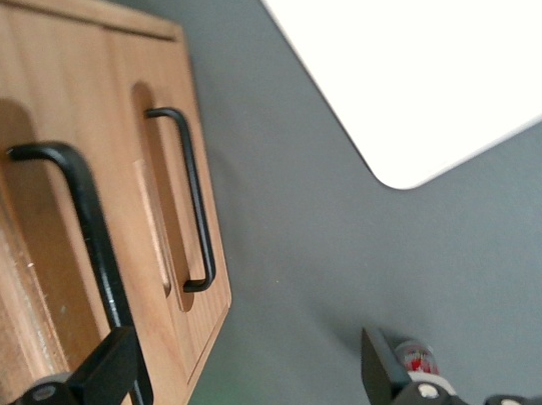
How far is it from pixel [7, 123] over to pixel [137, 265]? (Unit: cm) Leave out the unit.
13.8
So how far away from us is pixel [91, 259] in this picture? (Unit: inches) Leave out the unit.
7.4
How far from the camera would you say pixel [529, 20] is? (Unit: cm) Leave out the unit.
36.1
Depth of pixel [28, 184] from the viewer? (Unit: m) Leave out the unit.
0.185
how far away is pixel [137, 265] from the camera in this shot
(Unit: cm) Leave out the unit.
28.5
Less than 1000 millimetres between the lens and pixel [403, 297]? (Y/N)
Y
